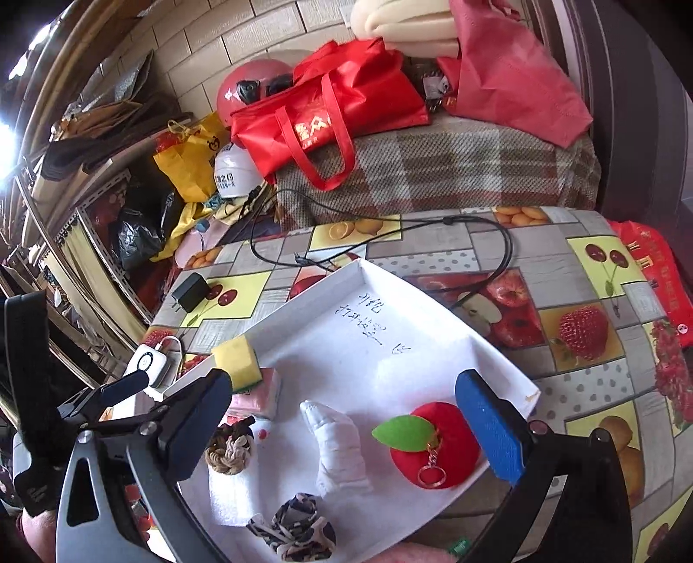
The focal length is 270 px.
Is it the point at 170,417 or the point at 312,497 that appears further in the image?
the point at 312,497

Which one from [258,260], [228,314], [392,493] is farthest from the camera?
[258,260]

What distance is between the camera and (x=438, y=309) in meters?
0.24

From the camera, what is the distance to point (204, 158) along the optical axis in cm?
63.3

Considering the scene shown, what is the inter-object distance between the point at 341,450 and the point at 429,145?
0.49 meters

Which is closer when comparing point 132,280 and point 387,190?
point 387,190

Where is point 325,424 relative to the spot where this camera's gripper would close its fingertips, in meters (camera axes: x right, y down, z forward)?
(-0.016, 0.064, 0.055)

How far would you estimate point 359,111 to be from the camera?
0.39 meters

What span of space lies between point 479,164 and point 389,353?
40.7 centimetres

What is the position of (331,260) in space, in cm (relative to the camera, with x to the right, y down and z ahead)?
(-2.0, -4.8, 40.8)

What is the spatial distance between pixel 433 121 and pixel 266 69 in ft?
1.40

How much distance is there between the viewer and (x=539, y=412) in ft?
0.57

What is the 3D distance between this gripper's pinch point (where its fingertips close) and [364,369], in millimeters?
135

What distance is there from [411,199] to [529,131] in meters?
0.29

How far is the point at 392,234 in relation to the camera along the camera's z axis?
1.339ft

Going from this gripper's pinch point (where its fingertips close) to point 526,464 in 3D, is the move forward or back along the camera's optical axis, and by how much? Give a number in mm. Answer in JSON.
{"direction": "back", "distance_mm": 79}

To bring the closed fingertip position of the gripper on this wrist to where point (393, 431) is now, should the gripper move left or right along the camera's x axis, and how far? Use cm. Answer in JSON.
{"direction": "right", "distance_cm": 3.2}

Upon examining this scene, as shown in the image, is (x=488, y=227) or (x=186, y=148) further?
(x=186, y=148)

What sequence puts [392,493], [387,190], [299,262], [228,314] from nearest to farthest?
[392,493] < [228,314] < [299,262] < [387,190]

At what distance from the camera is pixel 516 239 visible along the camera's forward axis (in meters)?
0.33

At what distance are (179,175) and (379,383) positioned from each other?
2.523 ft

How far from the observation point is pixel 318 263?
408 millimetres

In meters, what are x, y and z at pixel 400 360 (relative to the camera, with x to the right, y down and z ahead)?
(0.056, 0.067, 0.252)

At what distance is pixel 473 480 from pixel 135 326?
1217mm

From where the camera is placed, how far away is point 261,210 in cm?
64.3

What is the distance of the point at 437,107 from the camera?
488 mm

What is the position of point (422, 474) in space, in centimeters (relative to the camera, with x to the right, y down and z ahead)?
(5.2, 12.1, 14.1)
